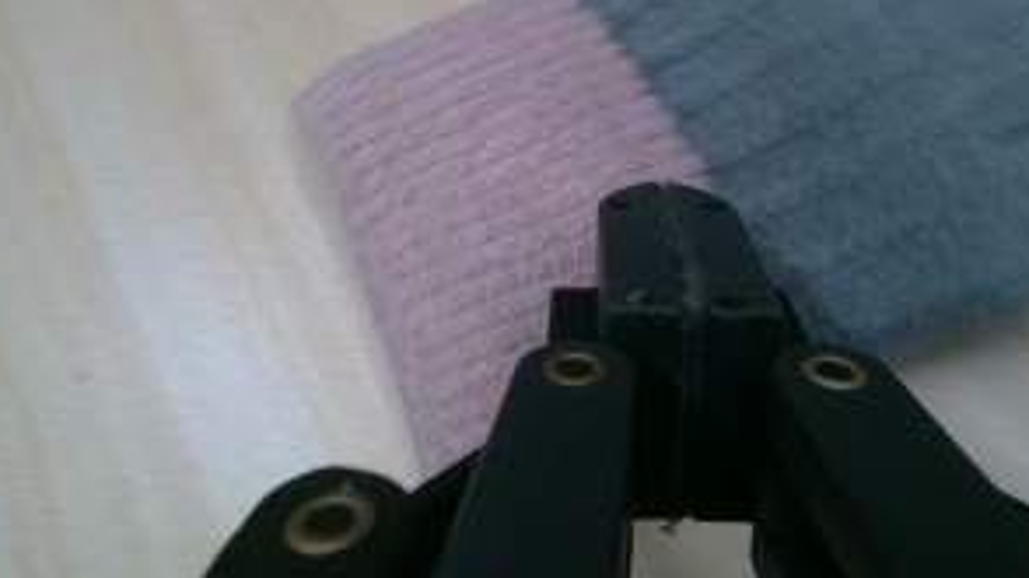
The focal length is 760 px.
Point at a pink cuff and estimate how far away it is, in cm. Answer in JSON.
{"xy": [491, 173], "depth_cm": 11.4}
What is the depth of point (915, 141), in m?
0.108
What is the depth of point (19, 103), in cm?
15.3
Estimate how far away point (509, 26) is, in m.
0.138
